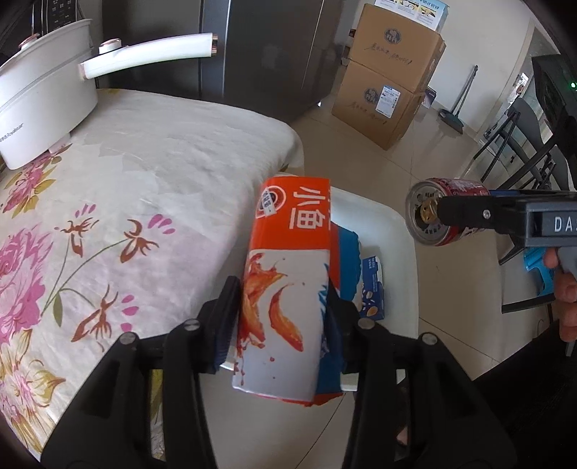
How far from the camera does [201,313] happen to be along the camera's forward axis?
88mm

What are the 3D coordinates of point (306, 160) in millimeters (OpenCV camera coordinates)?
(91, -218, 701)

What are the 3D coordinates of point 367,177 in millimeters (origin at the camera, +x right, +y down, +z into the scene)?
(312, -176, 724)

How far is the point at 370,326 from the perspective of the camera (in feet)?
0.246

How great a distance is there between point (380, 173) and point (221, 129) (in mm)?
694

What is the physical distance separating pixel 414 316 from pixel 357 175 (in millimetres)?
600

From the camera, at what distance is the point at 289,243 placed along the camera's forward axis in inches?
4.17

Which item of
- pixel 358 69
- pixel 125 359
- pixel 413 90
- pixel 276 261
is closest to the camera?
pixel 125 359

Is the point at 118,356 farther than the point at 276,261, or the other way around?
the point at 276,261

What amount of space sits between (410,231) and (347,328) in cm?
10.7

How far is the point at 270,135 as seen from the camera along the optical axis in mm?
234

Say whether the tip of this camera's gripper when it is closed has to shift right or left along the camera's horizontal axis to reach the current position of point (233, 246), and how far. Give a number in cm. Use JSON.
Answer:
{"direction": "left", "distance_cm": 3.3}

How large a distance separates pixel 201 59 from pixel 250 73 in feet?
0.379

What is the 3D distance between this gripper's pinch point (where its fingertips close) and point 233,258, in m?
0.048

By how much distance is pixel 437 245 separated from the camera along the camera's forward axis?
0.128 m

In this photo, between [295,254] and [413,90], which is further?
[413,90]

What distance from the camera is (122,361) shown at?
5.1 cm

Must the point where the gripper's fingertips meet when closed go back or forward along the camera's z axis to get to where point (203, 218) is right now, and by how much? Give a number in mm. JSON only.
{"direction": "forward", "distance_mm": 30}

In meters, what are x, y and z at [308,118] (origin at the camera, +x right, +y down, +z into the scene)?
(0.129, -0.471, 0.873)

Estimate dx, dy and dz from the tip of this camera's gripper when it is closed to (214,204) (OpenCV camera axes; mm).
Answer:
(-50, -53, 39)

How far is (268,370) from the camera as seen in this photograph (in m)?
0.080

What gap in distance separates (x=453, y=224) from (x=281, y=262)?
10.9 centimetres

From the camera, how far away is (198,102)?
26.6cm

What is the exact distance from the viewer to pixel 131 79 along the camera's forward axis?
1.384 feet

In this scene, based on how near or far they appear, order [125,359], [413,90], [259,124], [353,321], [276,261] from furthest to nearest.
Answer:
1. [413,90]
2. [259,124]
3. [276,261]
4. [353,321]
5. [125,359]

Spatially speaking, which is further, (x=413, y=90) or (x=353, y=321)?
(x=413, y=90)

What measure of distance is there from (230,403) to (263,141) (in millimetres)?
435
